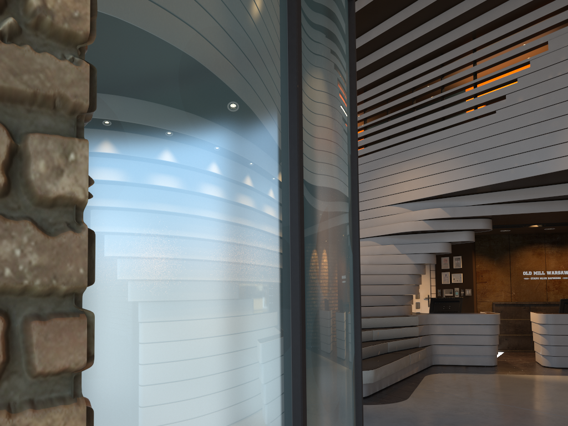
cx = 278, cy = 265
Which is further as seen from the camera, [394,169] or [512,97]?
[394,169]

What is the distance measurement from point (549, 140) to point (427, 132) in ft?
6.81

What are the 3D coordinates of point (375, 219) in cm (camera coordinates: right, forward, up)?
(181, 910, 86)

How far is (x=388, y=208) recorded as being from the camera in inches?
349

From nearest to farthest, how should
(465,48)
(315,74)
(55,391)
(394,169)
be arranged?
(55,391)
(315,74)
(465,48)
(394,169)

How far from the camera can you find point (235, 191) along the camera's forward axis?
1005 millimetres

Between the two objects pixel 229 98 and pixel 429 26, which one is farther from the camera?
pixel 429 26

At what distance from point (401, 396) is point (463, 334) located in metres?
2.98

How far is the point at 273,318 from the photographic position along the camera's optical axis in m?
1.08

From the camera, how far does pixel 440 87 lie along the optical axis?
26.6ft

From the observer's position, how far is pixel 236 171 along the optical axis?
1.01m

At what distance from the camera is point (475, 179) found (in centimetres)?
742

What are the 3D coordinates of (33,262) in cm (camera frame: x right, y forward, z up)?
(-23, 46, 0)

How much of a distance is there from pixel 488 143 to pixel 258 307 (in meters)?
7.22

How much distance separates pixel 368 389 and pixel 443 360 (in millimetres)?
3083

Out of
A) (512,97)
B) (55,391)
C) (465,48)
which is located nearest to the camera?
(55,391)

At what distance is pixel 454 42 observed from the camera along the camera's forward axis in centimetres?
769

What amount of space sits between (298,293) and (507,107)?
7.11 meters

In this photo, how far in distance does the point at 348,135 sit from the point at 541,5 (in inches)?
269

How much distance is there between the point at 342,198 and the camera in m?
1.51

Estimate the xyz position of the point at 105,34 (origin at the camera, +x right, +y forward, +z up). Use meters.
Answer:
(-0.29, 0.82, 0.39)

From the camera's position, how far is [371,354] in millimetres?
7097

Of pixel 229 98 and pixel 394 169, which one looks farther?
pixel 394 169
